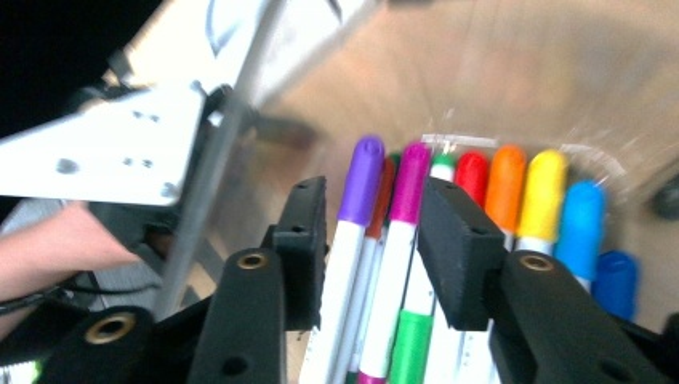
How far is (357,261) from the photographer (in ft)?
0.564

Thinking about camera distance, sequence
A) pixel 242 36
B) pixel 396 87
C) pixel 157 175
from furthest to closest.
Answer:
pixel 242 36, pixel 396 87, pixel 157 175

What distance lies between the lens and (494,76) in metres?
0.219

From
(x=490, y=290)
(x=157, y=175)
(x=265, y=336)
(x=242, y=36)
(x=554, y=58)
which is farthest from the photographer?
(x=242, y=36)

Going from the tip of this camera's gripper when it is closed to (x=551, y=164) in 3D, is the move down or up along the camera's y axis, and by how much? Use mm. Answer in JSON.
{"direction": "up", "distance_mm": 20}

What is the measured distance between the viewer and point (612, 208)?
175 millimetres

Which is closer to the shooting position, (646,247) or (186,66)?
(646,247)

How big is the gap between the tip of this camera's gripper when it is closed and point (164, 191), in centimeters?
8.7

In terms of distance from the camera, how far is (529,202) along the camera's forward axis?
6.83 inches

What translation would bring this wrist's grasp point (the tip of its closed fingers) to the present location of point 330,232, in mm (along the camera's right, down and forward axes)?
(-14, 21, 120)

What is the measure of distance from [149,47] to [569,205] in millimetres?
407

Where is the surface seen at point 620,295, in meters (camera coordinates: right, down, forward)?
(0.123, 0.045, 0.151)

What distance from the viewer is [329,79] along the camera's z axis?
0.887 feet

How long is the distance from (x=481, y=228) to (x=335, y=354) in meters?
0.118

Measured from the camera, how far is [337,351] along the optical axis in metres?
0.166

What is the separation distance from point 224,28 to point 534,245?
1.035ft

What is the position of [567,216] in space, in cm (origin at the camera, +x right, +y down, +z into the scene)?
(10.9, 1.2, 16.5)

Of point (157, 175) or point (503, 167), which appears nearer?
point (157, 175)

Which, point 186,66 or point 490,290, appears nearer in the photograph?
point 490,290

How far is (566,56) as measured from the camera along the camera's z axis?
20.5 centimetres

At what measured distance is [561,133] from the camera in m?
0.194

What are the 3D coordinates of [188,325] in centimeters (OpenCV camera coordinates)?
(-2.9, 2.5, 6.6)

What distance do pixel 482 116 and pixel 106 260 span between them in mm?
249

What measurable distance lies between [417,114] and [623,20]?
0.411 ft

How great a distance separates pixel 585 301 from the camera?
0.059 metres

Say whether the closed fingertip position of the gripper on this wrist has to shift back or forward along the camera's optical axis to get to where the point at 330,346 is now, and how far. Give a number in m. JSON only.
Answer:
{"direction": "forward", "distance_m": 0.050}

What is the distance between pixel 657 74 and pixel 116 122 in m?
0.267
